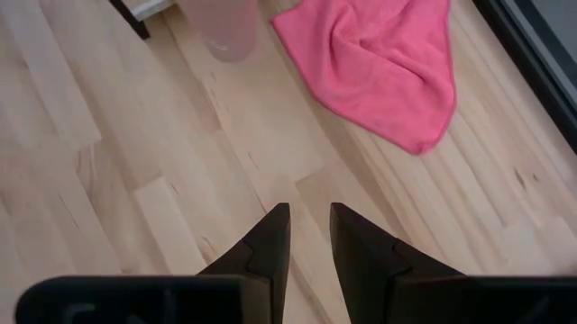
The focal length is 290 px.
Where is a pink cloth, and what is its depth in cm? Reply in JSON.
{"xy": [367, 46], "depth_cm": 37.3}
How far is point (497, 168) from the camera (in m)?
0.376
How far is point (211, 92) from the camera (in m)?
0.380
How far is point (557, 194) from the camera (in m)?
0.374
